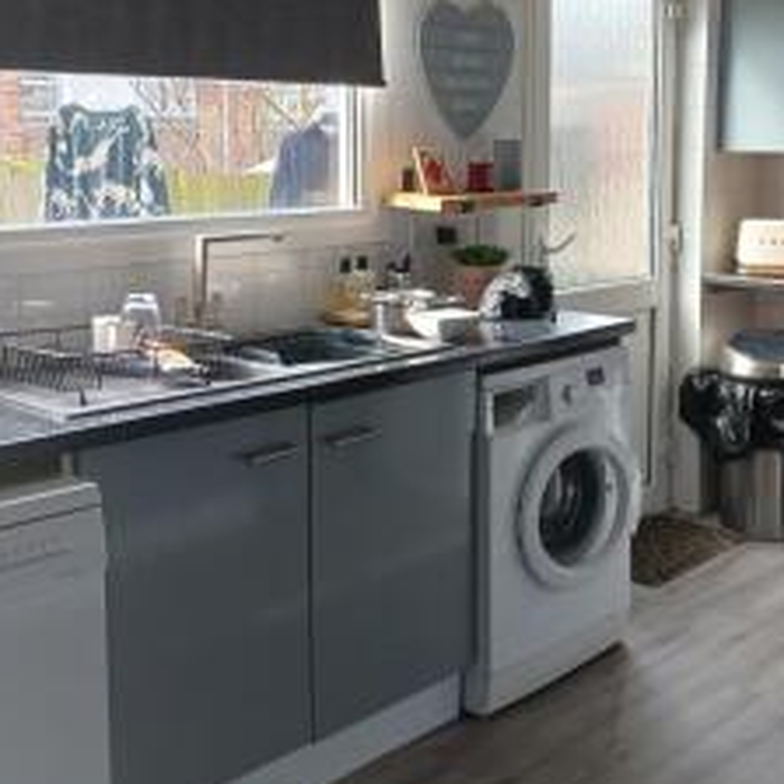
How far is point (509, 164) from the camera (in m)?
3.61
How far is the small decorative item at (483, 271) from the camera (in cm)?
326.6
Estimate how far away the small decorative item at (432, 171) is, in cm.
319.2
